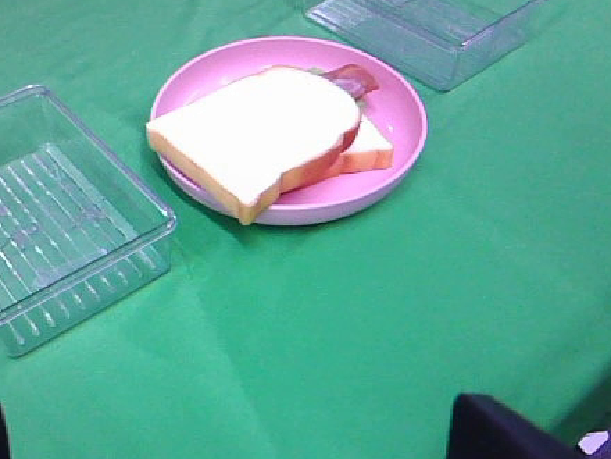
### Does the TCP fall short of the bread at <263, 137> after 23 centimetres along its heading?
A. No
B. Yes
B.

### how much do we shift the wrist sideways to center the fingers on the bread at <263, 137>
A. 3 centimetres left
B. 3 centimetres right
B.

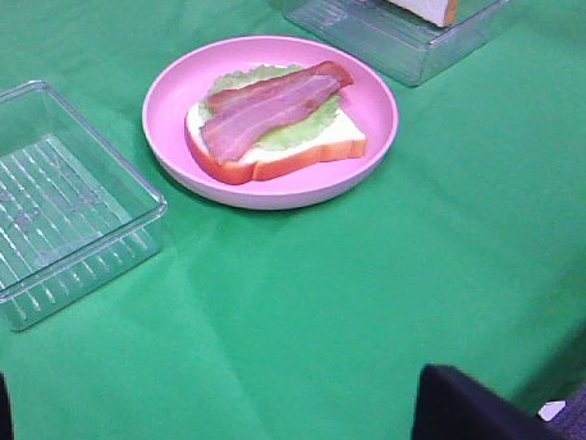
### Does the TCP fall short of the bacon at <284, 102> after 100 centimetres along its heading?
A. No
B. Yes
A.

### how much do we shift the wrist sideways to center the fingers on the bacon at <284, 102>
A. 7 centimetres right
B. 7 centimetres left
A.

